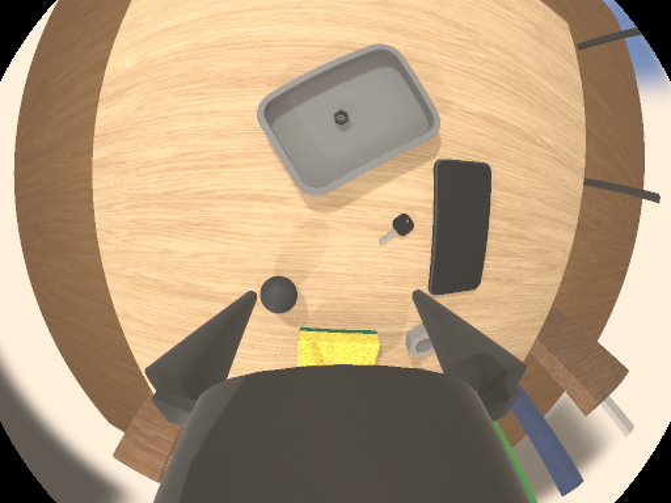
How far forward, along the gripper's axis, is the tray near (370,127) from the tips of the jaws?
108mm

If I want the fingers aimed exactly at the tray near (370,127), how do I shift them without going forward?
36mm to the right, 119mm up

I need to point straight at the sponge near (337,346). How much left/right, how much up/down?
4mm to the right, 112mm down

